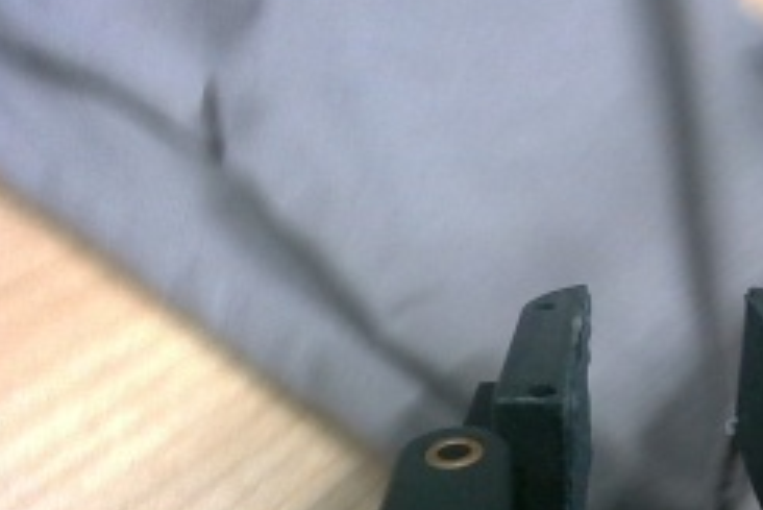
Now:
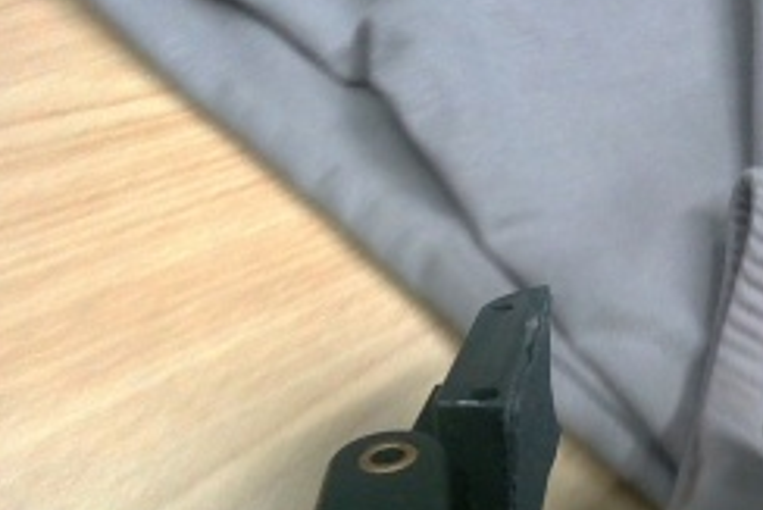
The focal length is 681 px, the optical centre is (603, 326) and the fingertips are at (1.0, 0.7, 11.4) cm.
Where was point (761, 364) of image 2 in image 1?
[462, 187]
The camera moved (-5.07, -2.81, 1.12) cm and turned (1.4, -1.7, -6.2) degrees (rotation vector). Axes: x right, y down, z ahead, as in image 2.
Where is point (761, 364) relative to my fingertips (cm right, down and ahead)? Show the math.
In image 1: (462, 187)
Lens distortion: small
Corrected for the turn = (462, 187) rotated by (-1.4, 1.7, 6.2) degrees = (498, 192)
Parallax in x = 498 − 761 = -263 px
Pixels from centre = 498 − 603 = -105 px
Depth = (focal length × move right − pixels from centre × move ahead) / parallax = (681 × (-5.07) − (-105) × 1.12) / (-263) = (-3452.67 − (-117.6)) / (-263) = -3335.07 / (-263) = 12.7 cm
Right of the camera = (x − centre x) × depth / focal length = (761 − 603) × 12.7 / 681 = 2.9 cm
Down from the camera = (y − centre y) × depth / focal length = (364 − 326) × 12.7 / 681 = 0.7 cm
From the fingertips = (right, down, depth) − fingertips = (2.9, 0.7, 12.7) − (1.0, 0.7, 11.4) = (1.9, 0.0, 1.3) cm
Is that point where the fingertips would close? maybe
